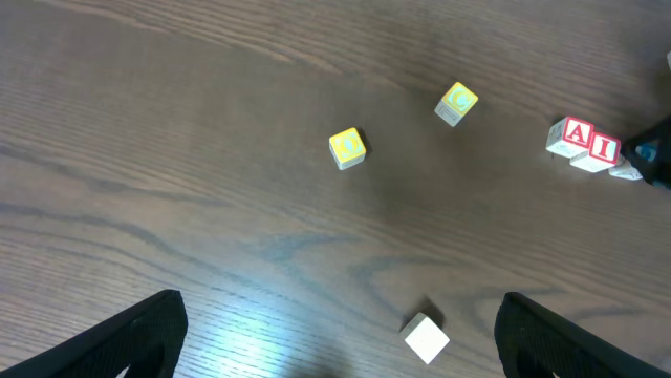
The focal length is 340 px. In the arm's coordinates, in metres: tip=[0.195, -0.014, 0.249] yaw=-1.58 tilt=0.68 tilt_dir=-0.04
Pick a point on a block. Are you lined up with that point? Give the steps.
Block: at (423, 335)
Going straight down, the gripper lands at: (330, 279)
Offset right in the image: about 0.086 m
Offset up in the image: about -0.048 m
Image right, in the arm's axes = (cos(yaw), sin(yaw)) = (cos(-1.58), sin(-1.58)) = (-0.009, -1.000)
Image up, in the arm's axes = (-sin(yaw), cos(yaw)) = (1.000, -0.009)
Move = offset right * image right + offset up * image up = 0.086 * (-0.009, -1.000) + (-0.048) * (1.000, -0.009) = (-0.049, -0.086) m
Target = tip + move = (0.195, -0.014) + (-0.049, -0.086) = (0.146, -0.100) m
Length of the move = sqrt((-0.049)^2 + (-0.086)^2) = 0.099 m
Lined up (within 0.02 m)? 0.099 >= 0.02, so no
